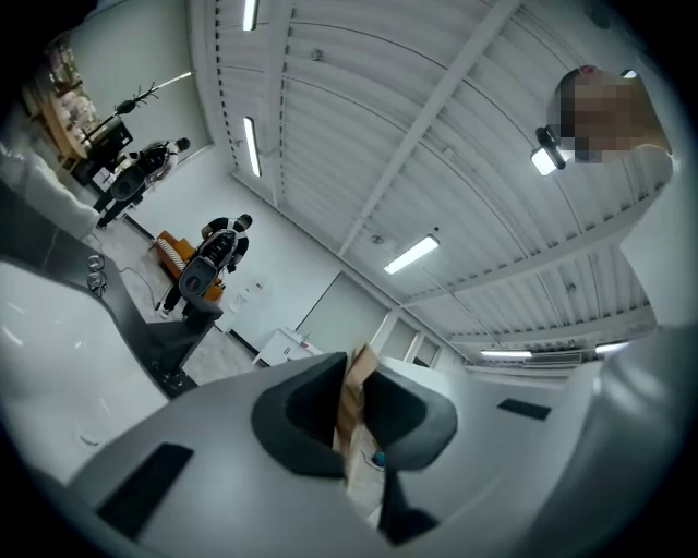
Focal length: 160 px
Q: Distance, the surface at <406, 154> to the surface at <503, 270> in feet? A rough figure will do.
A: Roughly 6 feet.
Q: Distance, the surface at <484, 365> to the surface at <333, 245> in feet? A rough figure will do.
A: Roughly 18 feet.
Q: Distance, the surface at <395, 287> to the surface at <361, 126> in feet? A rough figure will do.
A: Roughly 10 feet.
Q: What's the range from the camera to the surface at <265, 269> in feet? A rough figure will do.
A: Roughly 11 feet.
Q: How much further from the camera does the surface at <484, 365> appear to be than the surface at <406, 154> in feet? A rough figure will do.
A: Roughly 8 feet.
